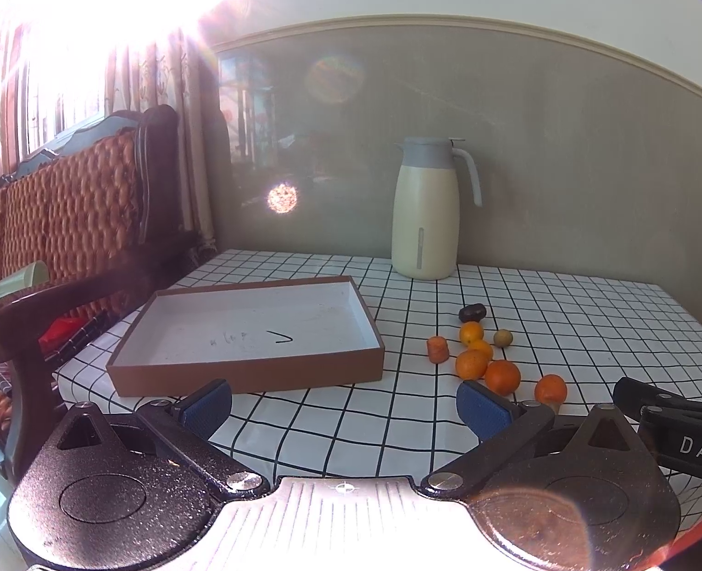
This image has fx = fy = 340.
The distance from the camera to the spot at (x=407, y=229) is 617 mm.
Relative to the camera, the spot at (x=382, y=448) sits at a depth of 288 mm.
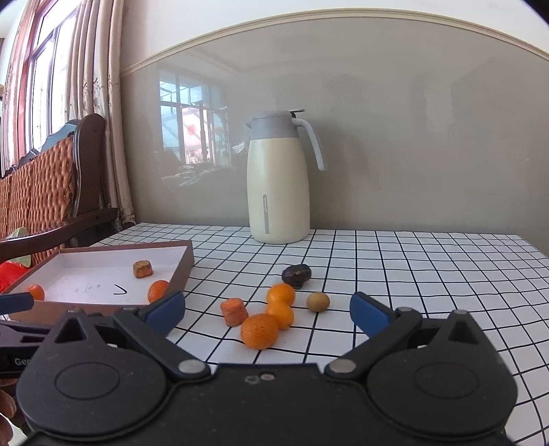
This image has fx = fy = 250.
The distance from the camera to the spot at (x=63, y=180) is 622 mm.
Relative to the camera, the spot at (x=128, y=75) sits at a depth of 659 mm.
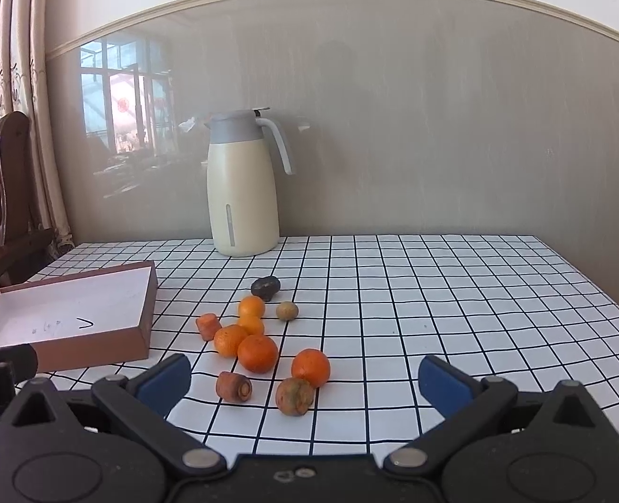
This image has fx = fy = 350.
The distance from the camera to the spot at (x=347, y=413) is 290 mm.
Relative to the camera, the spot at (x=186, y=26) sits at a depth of 621 mm.
